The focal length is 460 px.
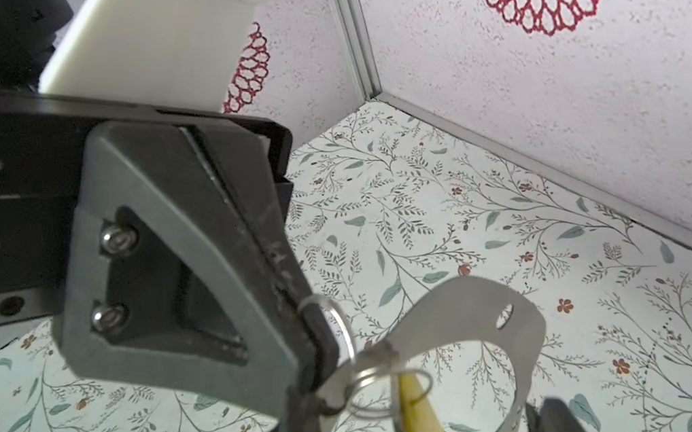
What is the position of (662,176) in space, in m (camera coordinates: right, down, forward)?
(0.370, -0.042, 0.475)

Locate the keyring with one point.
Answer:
(376, 371)

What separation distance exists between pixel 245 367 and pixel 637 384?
0.404 m

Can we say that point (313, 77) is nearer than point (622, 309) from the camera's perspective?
No

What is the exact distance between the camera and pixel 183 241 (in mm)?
117

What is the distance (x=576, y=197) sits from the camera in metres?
0.539

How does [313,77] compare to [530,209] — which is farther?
[313,77]

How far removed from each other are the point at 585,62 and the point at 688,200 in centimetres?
19.1

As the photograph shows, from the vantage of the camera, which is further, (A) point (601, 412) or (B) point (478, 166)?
(B) point (478, 166)

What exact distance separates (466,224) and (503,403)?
0.708 ft

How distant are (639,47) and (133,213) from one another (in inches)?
19.08

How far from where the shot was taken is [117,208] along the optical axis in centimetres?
12.6

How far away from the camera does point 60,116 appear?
12.4 centimetres

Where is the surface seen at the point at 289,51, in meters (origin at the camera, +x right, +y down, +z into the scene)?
(-0.090, -0.267, 0.789)

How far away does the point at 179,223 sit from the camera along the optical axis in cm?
11.6

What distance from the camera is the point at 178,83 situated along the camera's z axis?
153mm

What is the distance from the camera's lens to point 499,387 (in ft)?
1.392

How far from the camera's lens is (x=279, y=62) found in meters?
0.789
